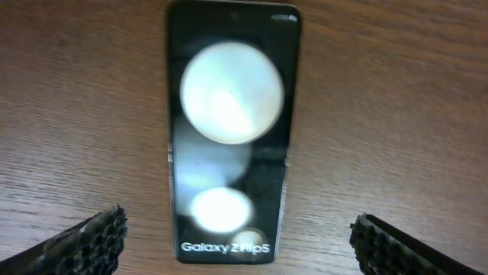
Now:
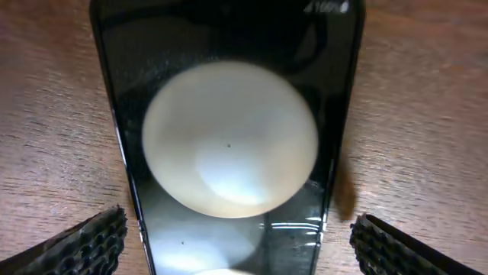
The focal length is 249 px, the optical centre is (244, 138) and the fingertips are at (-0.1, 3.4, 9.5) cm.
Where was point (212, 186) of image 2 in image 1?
[218, 118]
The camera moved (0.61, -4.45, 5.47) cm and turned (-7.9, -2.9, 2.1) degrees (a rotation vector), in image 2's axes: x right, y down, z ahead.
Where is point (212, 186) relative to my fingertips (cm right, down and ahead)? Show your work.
In image 1: (218, 118)
Lens distortion: small
Without the rotation = (218, 118) rotated by (7.9, 2.9, -2.1) degrees = (229, 84)
Disparity in y = 84 - 186 = -102 px
Pixels from centre = 84 - 138 = -54 px
Depth = (focal length * move down - pixels from centre * move ahead) / disparity = (249 * (-4.45) - (-54) * 5.47) / (-102) = (-1108.05 - (-295.38)) / (-102) = -812.67 / (-102) = 8.0 cm
Right of the camera = (x - centre x) * depth / focal length = (212 - 244) * 8.0 / 249 = -1.0 cm
Down from the camera = (y - centre y) * depth / focal length = (186 - 138) * 8.0 / 249 = 1.5 cm
Offset = (right, down, depth) - fingertips = (-1.0, 1.5, 8.0) - (-0.1, 3.4, 9.5) = (-0.9, -1.9, -1.5) cm
If I closed now, would that point be between the fingertips? no
